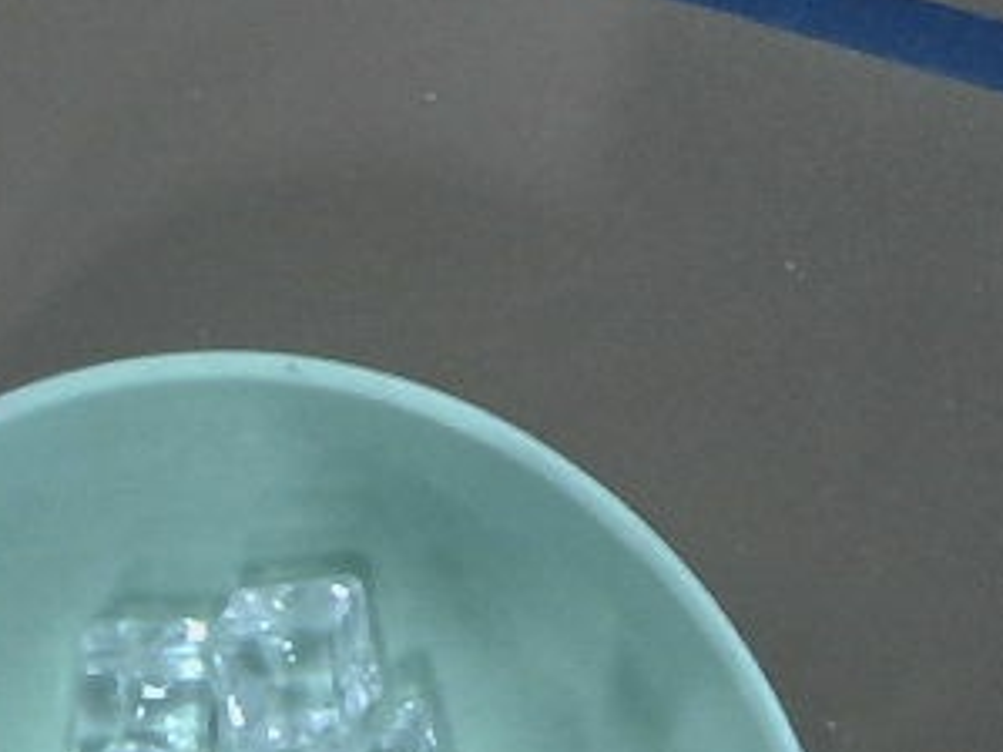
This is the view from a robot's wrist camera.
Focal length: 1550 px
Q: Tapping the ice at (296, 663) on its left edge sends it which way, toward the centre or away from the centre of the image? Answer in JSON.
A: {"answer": "toward the centre"}
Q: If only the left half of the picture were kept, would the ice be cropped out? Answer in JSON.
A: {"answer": "no"}
